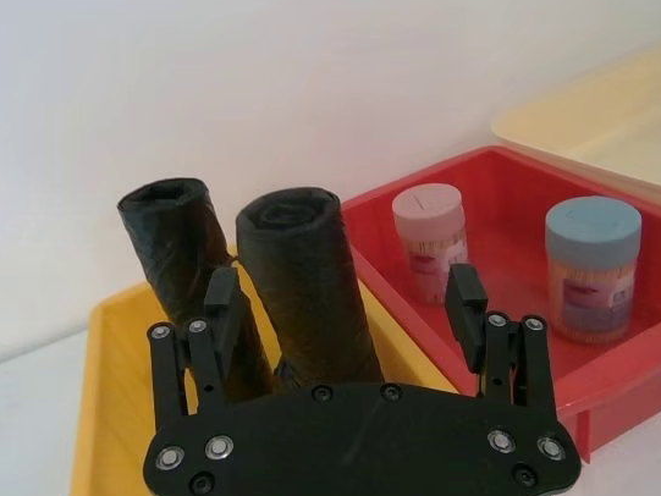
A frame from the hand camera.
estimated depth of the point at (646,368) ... 218 mm
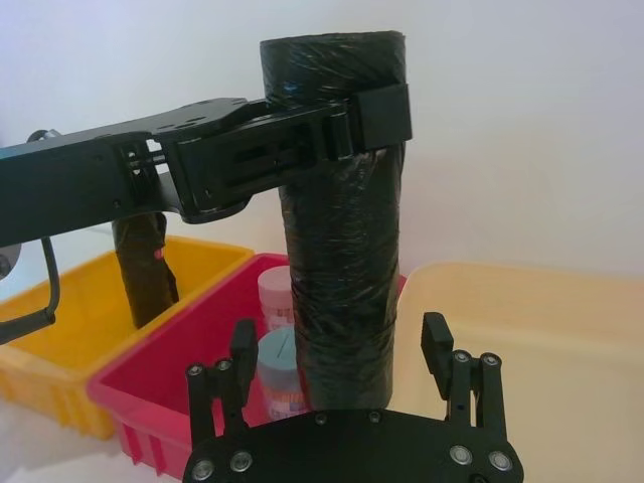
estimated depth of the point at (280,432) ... 94 mm
